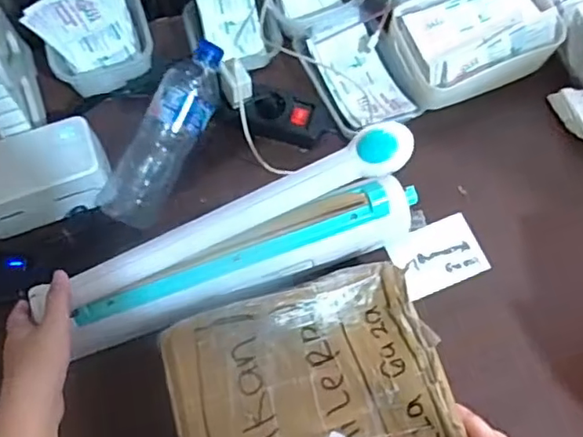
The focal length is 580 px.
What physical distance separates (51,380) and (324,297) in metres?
0.261

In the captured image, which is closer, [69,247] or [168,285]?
[168,285]

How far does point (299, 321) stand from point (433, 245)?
204mm

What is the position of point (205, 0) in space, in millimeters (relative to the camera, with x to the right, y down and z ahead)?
(-111, -282, 741)

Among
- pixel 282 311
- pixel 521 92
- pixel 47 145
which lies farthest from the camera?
pixel 521 92

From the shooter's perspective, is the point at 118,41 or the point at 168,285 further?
the point at 118,41

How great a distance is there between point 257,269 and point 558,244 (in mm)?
375

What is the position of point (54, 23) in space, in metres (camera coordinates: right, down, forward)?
(-0.274, -0.225, 0.667)

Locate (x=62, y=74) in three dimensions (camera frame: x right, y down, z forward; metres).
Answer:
(-0.279, -0.176, 0.706)

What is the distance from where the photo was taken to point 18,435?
0.445 metres

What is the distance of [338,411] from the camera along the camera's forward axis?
0.558 m

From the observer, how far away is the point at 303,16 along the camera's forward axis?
0.748m

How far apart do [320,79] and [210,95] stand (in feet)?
0.490

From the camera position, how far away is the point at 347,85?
2.458ft

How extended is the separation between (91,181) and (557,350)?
1.844 ft

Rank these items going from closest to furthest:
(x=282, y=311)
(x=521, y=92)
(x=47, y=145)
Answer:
(x=282, y=311)
(x=47, y=145)
(x=521, y=92)

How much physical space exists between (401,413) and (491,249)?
0.841ft

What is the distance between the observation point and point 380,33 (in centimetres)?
74.2

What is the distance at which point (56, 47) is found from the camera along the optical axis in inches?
27.12

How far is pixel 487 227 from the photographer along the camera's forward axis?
719mm

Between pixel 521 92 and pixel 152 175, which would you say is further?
pixel 521 92

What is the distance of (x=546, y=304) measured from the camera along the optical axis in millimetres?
690

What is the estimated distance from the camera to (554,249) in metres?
0.717
